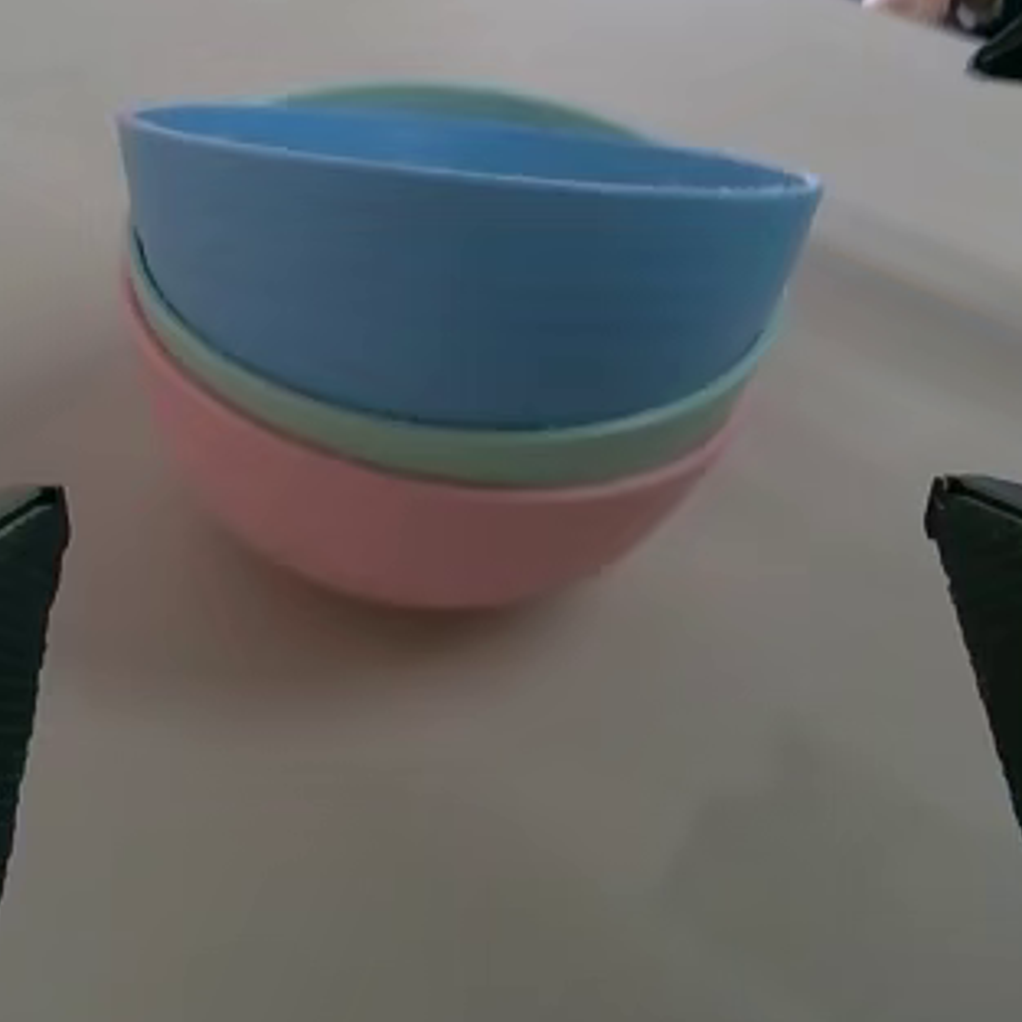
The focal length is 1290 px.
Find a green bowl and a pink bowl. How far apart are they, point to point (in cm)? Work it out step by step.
Green bowl: pixel (507, 448), depth ≈ 22.0 cm
Pink bowl: pixel (413, 530), depth ≈ 23.0 cm
Difference in the image plane ≈ 2.2 cm
Depth difference = 23.0 - 22.0 = 1.0 cm
Distance = sqrt(difference in the image plane^2 + depth difference^2) = sqrt(2.2^2 + 1.0^2) = 2.4 cm
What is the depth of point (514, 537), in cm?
23.2
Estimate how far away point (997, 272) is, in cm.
47.1
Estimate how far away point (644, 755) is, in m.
0.256
